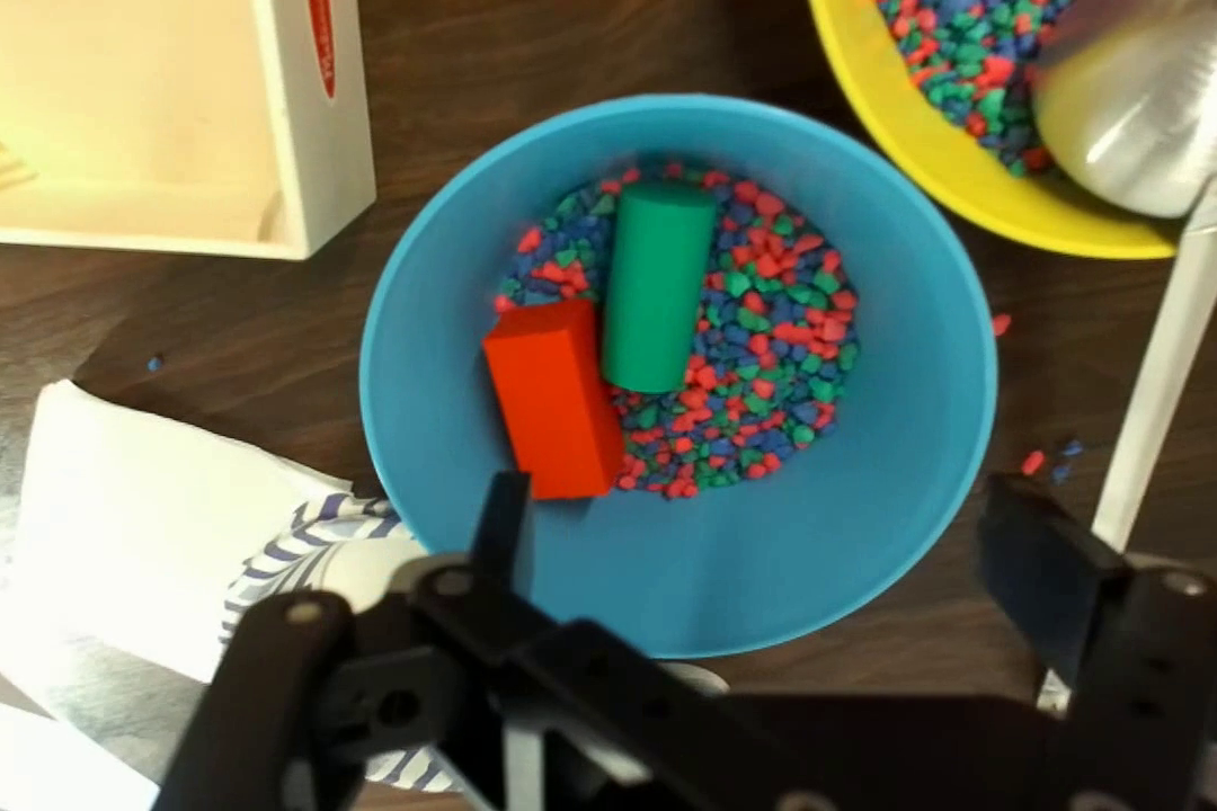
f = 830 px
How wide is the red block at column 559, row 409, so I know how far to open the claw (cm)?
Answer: 3.8 centimetres
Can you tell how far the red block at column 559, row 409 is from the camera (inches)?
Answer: 10.2 inches
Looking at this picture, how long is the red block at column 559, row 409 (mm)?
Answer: 65 millimetres
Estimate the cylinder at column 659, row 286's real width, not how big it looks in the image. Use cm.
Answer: 2.8 centimetres
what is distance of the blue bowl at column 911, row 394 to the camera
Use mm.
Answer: 249 millimetres
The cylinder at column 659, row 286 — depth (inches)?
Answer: 9.6 inches
